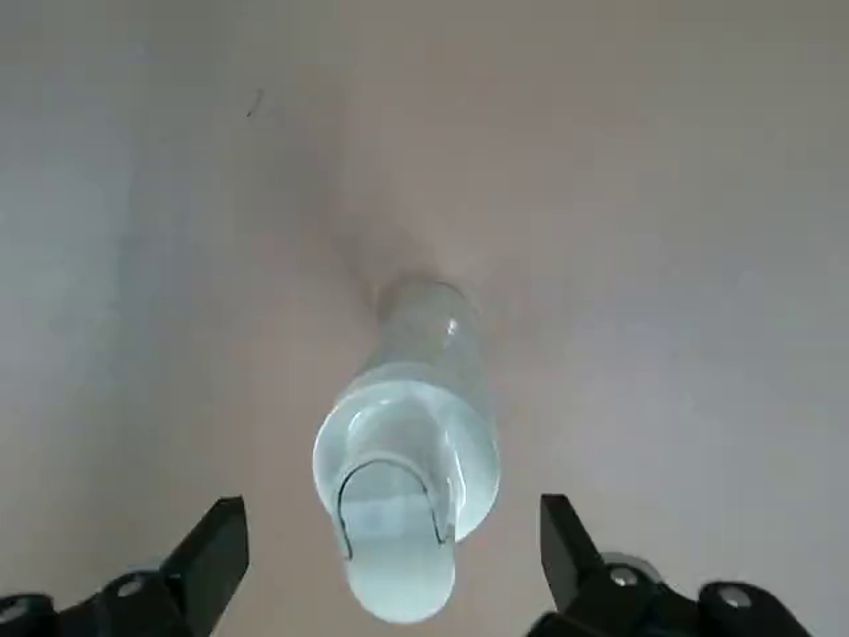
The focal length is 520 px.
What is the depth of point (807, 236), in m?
0.352
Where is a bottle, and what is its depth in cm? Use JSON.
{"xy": [405, 454], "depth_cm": 13.7}
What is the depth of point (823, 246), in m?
0.352
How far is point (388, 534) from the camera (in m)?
0.129
